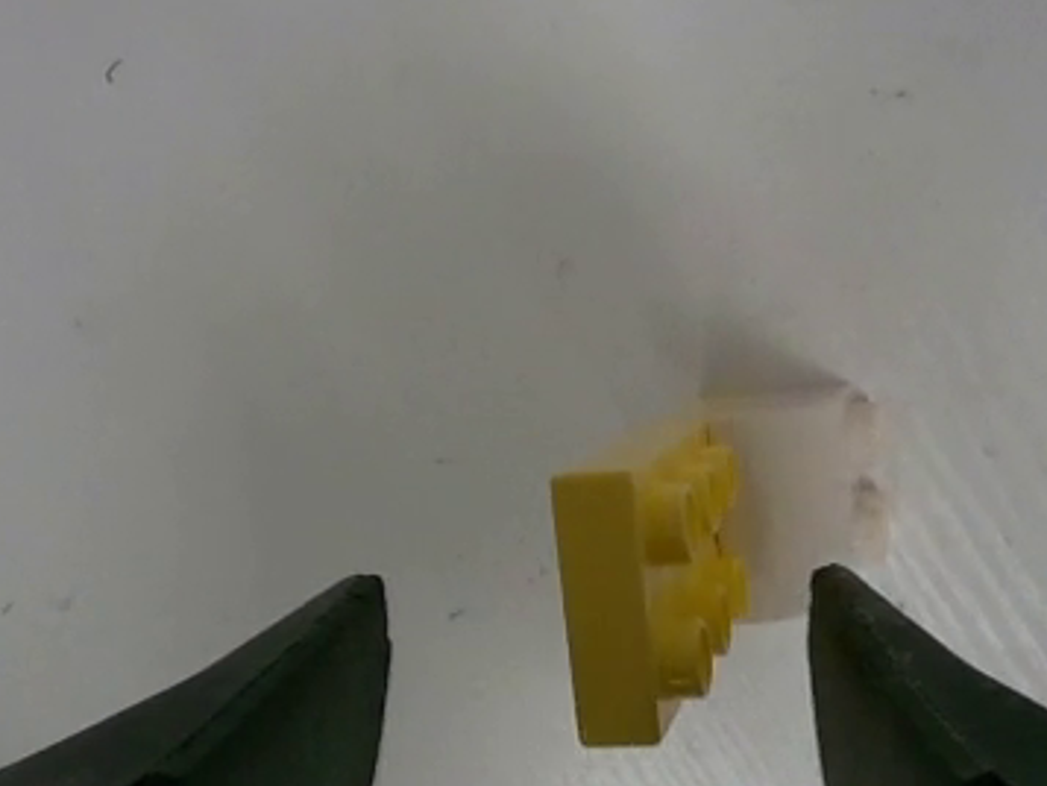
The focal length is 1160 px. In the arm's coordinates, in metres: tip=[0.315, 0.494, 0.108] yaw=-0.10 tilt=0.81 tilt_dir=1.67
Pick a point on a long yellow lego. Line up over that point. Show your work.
Long yellow lego: pixel (655, 596)
Spot straight below the gripper: (598, 595)
Offset right in the picture ~ 0.011 m
Offset up in the picture ~ 0.003 m
Picture right, in the arm's axes = (cos(yaw), sin(yaw)) = (cos(-0.10), sin(-0.10)) = (0.995, -0.100)
Picture up, in the arm's axes = (-sin(yaw), cos(yaw)) = (0.100, 0.995)
Move = offset right * picture right + offset up * picture up = 0.011 * (0.995, -0.100) + 0.003 * (0.100, 0.995) = (0.011, 0.002) m
Target = tip + move = (0.315, 0.494) + (0.011, 0.002) = (0.326, 0.496) m
Length of the move = sqrt(0.011**2 + 0.002**2) = 0.011 m
Lined up before moving (within 0.02 m)? 0.011 < 0.02, so yes
